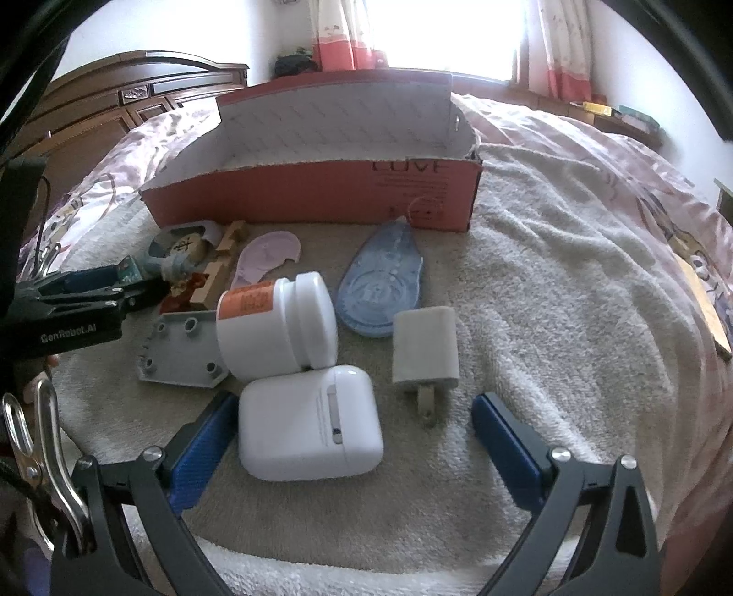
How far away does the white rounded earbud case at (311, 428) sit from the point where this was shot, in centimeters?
The camera is 8.9 centimeters from the white rounded earbud case at (311, 428).
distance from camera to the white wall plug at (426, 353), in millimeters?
Looks like 103 millimeters.
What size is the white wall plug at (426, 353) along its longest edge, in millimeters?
Looks like 47 millimeters.
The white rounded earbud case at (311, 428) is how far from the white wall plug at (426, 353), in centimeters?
I'd say 5.0 centimeters.
